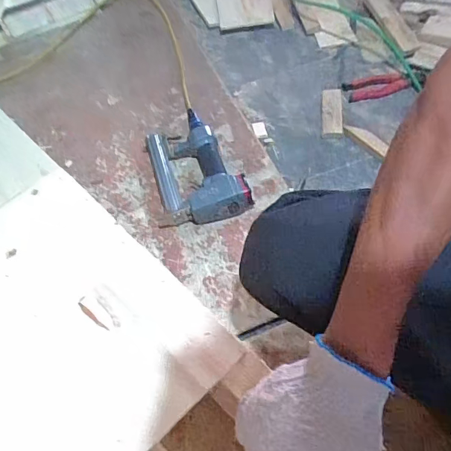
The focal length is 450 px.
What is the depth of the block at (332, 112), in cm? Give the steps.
Edge pixels: (331, 89), (332, 135)
Actual size ≈ 9.5 cm
Size in pixels = √((332 - 331)² + (135 - 89)²) = 46 px
Depth = focal length × actual size / size in pixels = 450 × 9.5 / 46 = 92.9 cm
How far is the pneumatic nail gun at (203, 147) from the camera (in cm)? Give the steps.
Edge pixels: (188, 108), (212, 222)
Actual size ≈ 21.9 cm
Size in pixels = √((212 - 188)² + (222 - 108)²) = 116 px
Depth = focal length × actual size / size in pixels = 450 × 21.9 / 116 = 85.0 cm
